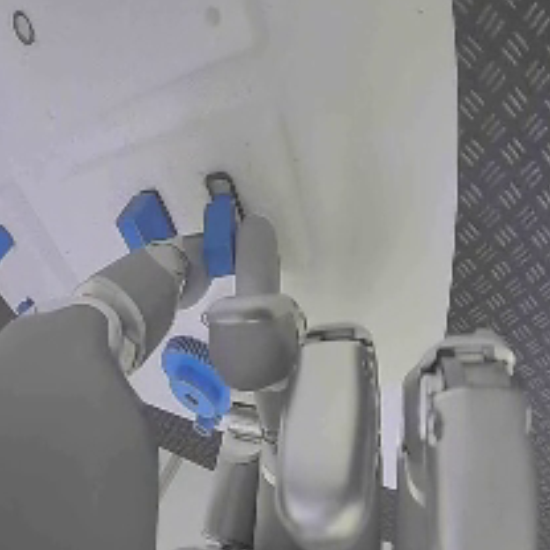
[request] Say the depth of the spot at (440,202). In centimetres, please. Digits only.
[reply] 10.9
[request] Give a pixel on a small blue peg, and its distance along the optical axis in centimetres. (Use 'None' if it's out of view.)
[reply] (196,384), 20.7 cm
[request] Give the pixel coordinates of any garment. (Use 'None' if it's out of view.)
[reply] None
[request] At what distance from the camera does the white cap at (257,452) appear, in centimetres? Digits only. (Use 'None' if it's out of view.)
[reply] None
